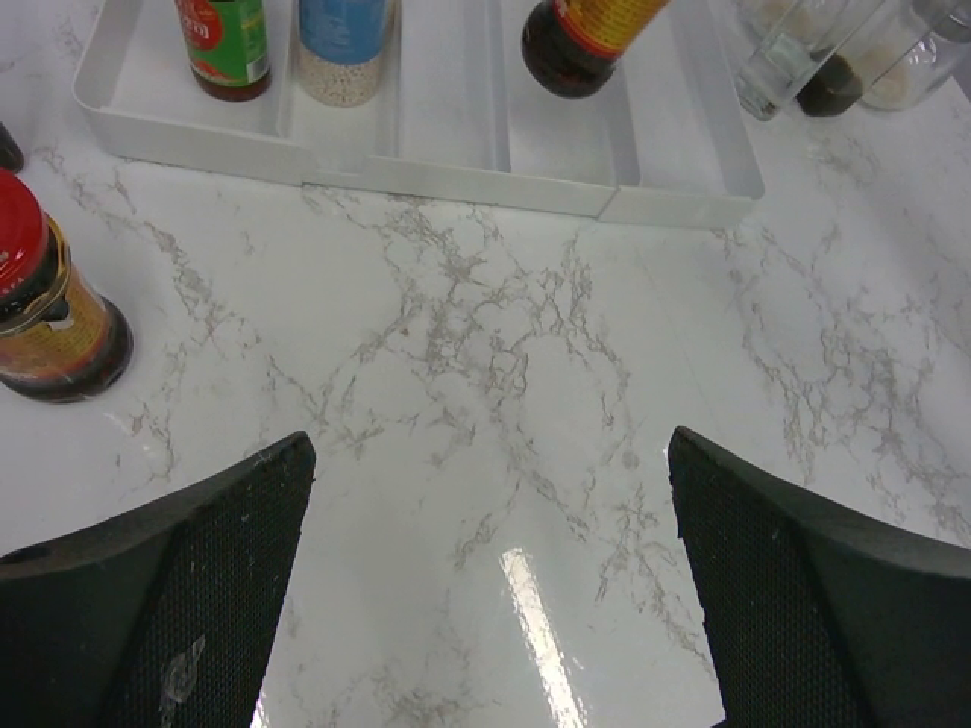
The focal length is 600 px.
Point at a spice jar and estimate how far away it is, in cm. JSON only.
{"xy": [65, 337], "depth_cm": 27.6}
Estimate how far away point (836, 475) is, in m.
0.450
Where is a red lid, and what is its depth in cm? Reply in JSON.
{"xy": [21, 216], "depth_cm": 22.8}
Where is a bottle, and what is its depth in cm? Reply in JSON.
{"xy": [223, 31], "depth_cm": 37.0}
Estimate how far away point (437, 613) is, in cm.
34.4
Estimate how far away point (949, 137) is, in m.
0.643
